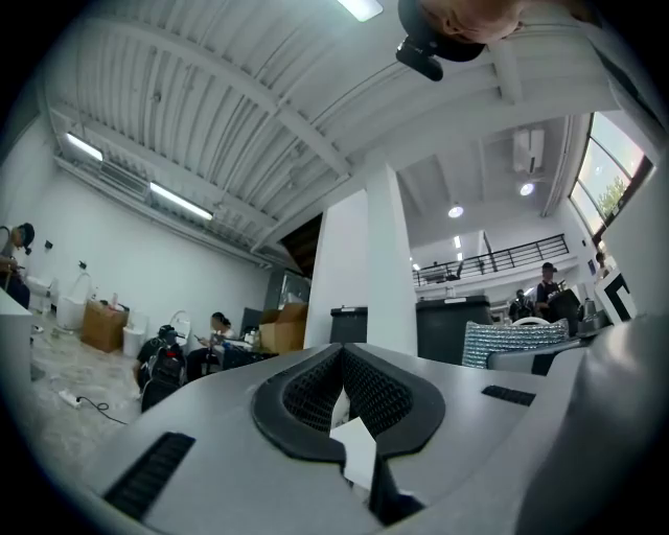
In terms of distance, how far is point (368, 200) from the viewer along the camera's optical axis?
1.19 m

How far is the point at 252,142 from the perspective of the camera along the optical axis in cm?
127.3

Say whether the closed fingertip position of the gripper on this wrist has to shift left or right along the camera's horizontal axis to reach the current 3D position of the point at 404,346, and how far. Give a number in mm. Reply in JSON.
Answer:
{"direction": "right", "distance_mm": 299}

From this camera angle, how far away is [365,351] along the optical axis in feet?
0.31

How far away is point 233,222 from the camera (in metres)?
2.62

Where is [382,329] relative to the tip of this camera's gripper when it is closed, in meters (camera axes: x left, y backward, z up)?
(-0.212, -0.651, -0.265)

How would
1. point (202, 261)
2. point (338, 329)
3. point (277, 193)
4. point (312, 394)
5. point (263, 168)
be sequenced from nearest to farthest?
point (312, 394), point (338, 329), point (263, 168), point (277, 193), point (202, 261)

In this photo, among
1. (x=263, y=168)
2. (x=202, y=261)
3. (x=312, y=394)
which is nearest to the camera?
(x=312, y=394)

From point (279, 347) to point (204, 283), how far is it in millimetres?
2389

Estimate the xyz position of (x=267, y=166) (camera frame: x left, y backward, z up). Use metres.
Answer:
(0.887, -1.672, 1.248)

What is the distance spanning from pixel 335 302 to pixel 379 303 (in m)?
0.76

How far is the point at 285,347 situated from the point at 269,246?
2148 millimetres

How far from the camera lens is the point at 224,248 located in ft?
8.95

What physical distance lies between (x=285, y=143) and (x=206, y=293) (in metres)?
2.93

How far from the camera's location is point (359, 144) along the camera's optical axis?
4.628 ft

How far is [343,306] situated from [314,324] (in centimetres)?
32.7

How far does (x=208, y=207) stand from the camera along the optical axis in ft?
6.99

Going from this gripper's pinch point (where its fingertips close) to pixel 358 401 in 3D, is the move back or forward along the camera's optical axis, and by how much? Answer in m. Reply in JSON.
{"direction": "back", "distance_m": 0.030}

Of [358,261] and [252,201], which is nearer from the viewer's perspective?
[358,261]

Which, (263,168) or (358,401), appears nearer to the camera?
(358,401)

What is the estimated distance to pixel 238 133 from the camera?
1.26 m

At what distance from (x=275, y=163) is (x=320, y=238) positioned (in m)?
1.08

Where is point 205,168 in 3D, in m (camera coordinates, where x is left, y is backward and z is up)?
(1.866, -1.612, 1.383)

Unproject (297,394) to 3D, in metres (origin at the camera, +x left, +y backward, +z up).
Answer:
(0.020, -0.063, -0.061)

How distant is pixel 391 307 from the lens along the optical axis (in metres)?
0.78

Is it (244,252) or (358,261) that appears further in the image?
(244,252)

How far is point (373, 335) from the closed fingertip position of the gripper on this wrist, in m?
0.75
